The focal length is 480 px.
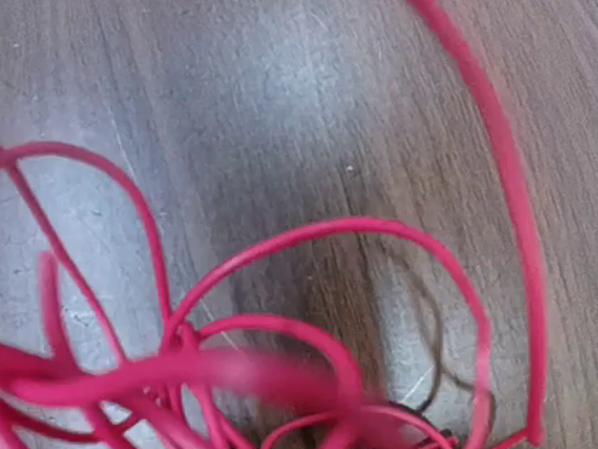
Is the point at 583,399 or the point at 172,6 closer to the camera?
the point at 583,399

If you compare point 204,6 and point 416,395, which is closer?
point 416,395

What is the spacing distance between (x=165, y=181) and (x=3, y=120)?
5.8cm

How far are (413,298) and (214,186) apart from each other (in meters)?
0.052

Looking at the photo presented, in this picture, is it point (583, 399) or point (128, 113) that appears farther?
point (128, 113)

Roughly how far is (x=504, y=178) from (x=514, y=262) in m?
0.019

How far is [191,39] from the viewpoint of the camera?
0.119 metres

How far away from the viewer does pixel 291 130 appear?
11.2cm

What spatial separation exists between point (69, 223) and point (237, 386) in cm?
5.8

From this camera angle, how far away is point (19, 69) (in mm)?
124

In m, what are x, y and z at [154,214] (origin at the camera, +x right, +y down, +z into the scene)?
(-0.034, -0.002, 0.111)

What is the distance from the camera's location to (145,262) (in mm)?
109

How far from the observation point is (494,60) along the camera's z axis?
0.110 metres

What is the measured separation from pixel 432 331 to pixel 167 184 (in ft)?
0.227

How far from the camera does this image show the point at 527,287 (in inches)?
3.94

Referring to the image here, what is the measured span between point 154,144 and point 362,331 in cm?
6.6

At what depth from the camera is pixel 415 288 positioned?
10.2 cm

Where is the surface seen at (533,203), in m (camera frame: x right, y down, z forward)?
(0.054, -0.005, 0.103)

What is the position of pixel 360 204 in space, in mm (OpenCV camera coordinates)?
(14, -4, 107)

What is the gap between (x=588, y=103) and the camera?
0.106 m

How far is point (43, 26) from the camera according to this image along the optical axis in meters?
0.126
